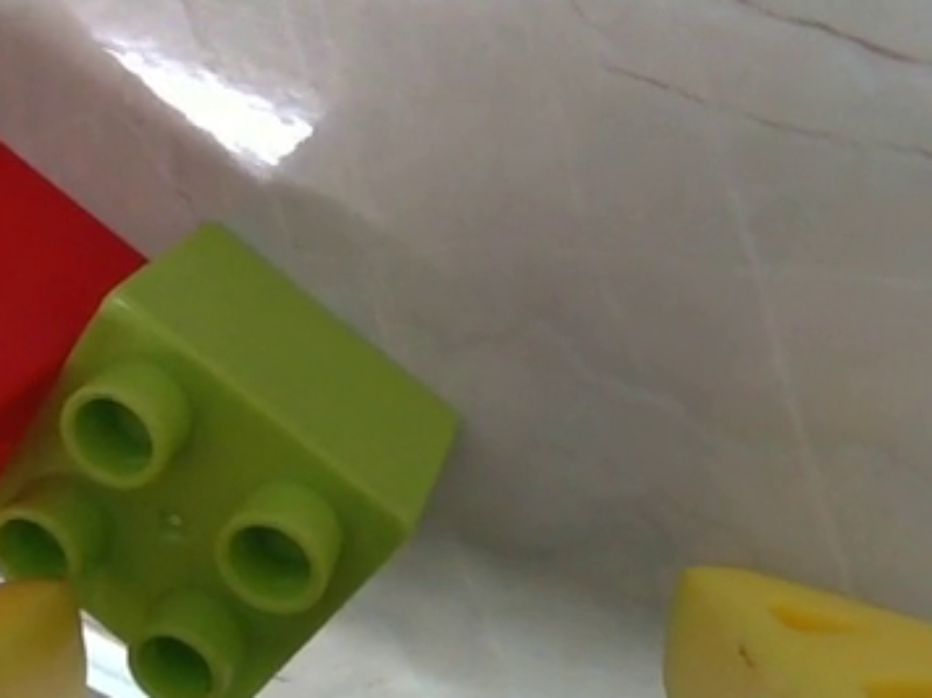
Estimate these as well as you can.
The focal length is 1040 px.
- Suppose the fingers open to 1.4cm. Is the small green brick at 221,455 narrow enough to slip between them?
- No.
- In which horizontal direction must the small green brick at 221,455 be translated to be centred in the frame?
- Right.
